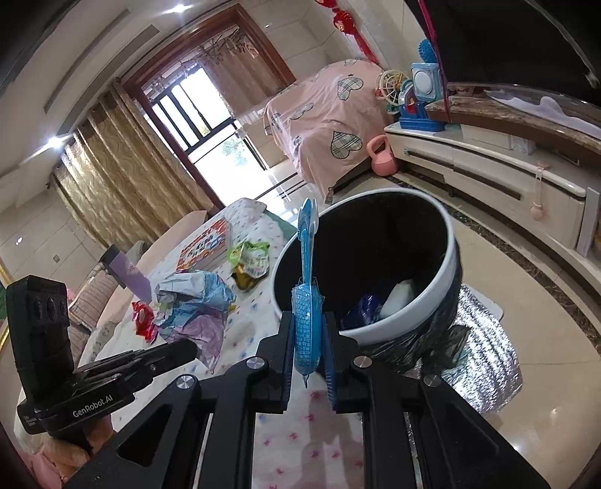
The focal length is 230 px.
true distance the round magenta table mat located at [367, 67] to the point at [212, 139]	not found
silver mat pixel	[485, 361]
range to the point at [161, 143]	174.9 centimetres
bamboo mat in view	no
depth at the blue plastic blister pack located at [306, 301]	11.4 centimetres
